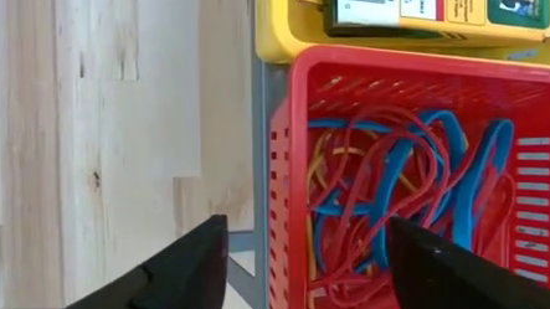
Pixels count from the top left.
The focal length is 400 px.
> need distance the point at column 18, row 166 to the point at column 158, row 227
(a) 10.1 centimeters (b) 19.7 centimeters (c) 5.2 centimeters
a
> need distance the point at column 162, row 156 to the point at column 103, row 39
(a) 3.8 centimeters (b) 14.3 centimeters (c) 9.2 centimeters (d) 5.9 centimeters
c
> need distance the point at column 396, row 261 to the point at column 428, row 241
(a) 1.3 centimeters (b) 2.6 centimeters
a
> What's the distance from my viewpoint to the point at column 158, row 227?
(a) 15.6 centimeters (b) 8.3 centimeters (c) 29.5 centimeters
c
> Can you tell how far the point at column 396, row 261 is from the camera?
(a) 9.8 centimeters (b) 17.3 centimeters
a
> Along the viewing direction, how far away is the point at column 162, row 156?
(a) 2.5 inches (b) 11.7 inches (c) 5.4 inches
b
